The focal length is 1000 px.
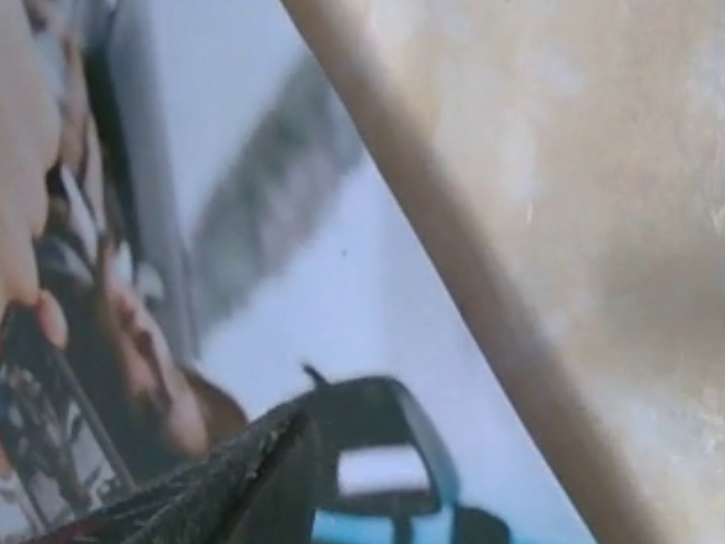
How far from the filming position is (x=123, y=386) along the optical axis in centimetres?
29.1

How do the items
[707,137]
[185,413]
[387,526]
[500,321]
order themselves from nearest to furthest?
[707,137] < [500,321] < [387,526] < [185,413]

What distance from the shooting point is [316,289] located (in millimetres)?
216

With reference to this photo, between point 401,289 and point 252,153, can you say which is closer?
point 401,289

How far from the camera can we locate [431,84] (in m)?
0.177

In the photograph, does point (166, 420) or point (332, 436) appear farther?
point (166, 420)

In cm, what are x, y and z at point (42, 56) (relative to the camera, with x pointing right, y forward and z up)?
(-8.1, 28.0, 5.6)

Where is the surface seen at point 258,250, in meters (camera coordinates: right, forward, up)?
(-0.021, 0.228, 0.005)

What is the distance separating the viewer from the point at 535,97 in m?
0.160

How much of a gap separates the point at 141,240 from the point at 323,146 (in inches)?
3.10

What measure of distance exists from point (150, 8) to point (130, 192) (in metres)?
0.048

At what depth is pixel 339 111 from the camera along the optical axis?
0.197 meters

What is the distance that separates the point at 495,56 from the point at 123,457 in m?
0.185

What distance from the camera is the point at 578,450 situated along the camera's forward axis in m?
0.171

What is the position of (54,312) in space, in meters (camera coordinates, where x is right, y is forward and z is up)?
(-0.087, 0.311, -0.012)

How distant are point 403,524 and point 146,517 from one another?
11.7cm

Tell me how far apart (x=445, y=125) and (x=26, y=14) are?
15.0 cm

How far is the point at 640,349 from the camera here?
0.511 feet

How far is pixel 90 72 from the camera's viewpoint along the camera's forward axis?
26.4 centimetres

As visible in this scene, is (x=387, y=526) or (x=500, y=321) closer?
(x=500, y=321)

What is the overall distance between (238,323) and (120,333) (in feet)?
0.184

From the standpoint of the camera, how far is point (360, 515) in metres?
0.224

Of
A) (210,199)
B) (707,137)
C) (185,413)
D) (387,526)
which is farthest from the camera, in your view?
(185,413)
